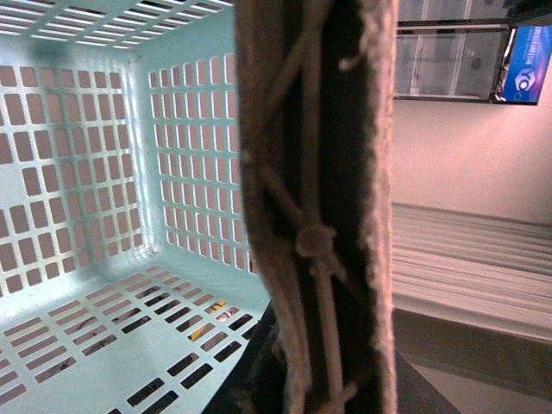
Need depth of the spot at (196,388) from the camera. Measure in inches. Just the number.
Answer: 9.0
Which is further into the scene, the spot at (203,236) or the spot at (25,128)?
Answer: spot at (203,236)
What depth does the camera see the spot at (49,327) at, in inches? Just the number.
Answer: 10.8
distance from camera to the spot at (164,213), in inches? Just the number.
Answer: 14.0
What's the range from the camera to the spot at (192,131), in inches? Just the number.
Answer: 11.9
